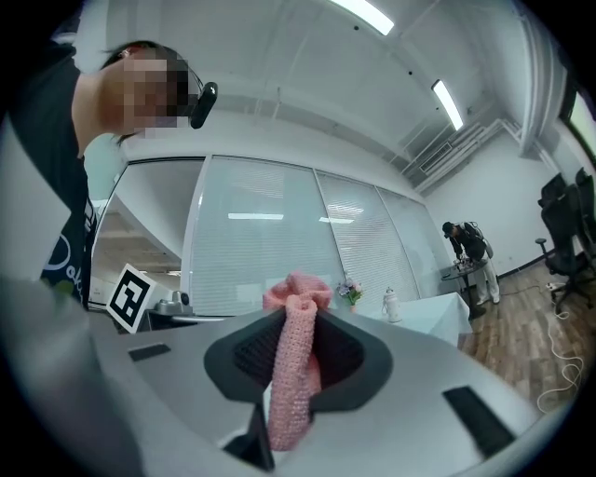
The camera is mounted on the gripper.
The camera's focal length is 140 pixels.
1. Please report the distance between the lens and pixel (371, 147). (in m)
2.47 m
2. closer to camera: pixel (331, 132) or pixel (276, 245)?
Pixel (276, 245)
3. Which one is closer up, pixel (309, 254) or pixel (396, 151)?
Pixel (309, 254)
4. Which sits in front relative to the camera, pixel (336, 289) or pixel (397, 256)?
Pixel (336, 289)
